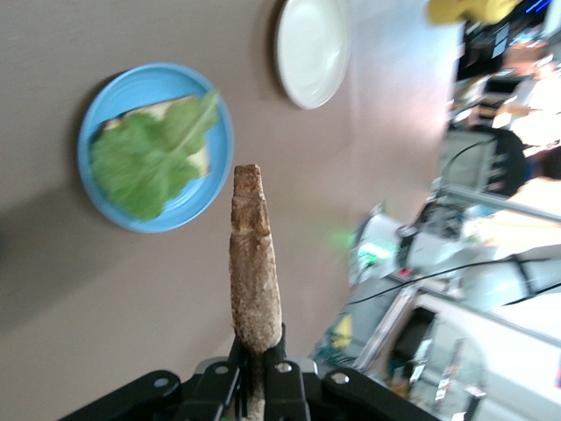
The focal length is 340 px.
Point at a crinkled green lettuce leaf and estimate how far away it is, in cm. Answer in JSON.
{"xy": [141, 167], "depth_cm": 38.2}
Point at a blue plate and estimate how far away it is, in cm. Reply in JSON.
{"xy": [149, 83], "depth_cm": 39.0}
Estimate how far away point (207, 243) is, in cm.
54.4
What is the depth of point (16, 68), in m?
0.299
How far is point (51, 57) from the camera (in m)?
0.317
